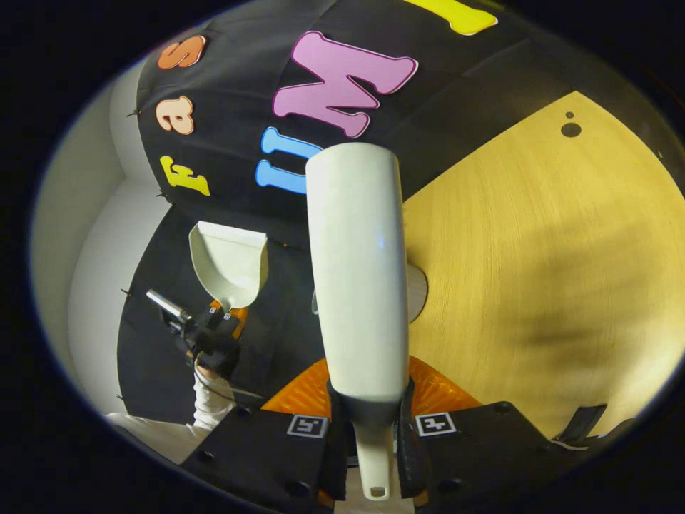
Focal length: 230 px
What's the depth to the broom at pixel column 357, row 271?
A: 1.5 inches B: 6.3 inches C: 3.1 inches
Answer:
C
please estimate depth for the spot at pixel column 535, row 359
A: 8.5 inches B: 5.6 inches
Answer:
A
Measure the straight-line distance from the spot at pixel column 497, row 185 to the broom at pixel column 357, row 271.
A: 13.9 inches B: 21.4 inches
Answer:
B
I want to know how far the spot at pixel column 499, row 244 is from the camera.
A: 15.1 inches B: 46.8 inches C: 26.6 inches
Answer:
A
